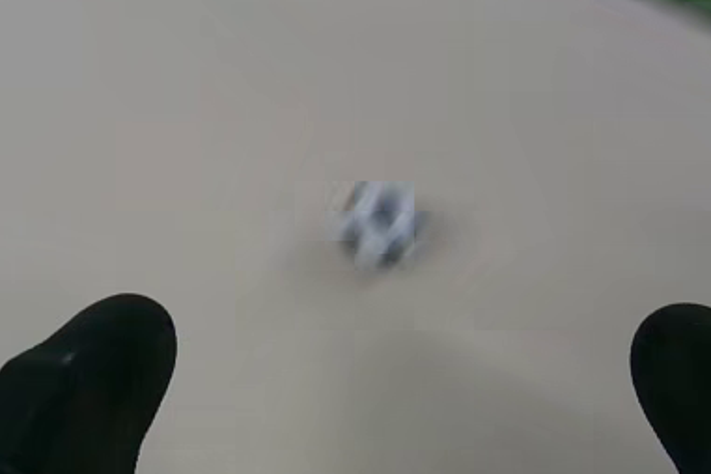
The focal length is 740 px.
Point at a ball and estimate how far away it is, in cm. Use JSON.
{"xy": [377, 219], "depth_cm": 20.0}
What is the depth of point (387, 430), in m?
0.154
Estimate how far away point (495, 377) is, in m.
0.162
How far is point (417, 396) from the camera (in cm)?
16.0
